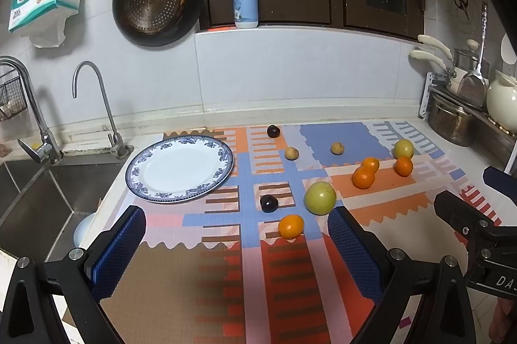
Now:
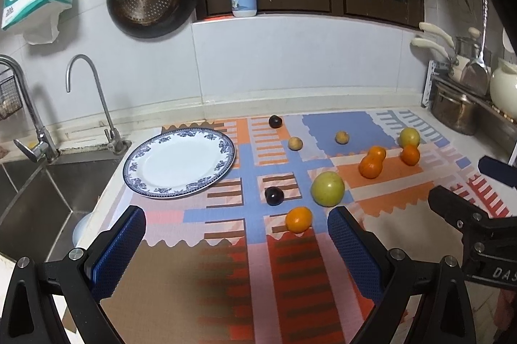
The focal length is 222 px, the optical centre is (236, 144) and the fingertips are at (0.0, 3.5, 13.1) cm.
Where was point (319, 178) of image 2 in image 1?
[312, 188]
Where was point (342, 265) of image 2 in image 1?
[331, 270]
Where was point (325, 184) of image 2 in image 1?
[318, 193]
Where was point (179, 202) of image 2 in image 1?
[179, 206]
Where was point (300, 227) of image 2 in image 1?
[292, 234]
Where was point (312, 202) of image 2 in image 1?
[305, 210]
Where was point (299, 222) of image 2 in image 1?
[291, 228]
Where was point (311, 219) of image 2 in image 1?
[303, 227]
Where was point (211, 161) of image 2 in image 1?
[210, 168]
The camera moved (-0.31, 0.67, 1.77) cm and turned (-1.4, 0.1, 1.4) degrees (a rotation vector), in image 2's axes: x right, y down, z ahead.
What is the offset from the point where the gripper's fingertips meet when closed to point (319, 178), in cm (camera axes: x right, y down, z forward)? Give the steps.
Same point in image 1: (312, 188)
Lens distortion: small
With the camera's turn undone = (312, 188) rotated by (1.4, -0.1, -1.4) degrees = (312, 181)
Parallax in x = 312 - 319 = -7 px, too small to triangulate
Depth ≈ 28.3 cm
Right of the camera ≈ 11.3 cm
Down from the camera ≈ 4.6 cm
From the fingertips = (right, down, depth) - fingertips = (11.3, 4.6, 28.3) - (0.0, 3.5, 13.1) = (11.3, 1.1, 15.2) cm
Between the fingers? no
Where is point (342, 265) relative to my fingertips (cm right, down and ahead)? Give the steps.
Same point in image 1: (331, 270)
Lens distortion: too large to triangulate
Depth ≈ 20.4 cm
Right of the camera ≈ 12.1 cm
Down from the camera ≈ 13.7 cm
From the fingertips = (right, down, depth) - fingertips = (12.1, 13.7, 20.4) - (0.0, 3.5, 13.1) = (12.1, 10.2, 7.3) cm
Between the fingers? no
